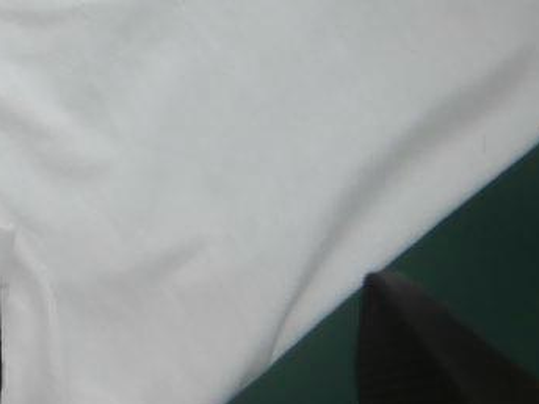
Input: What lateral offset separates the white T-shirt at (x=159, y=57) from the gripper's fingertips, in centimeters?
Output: 0.8cm to the left
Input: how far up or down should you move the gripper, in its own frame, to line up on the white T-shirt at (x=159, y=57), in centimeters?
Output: 2.3cm down
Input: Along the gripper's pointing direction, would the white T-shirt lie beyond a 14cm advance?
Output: yes
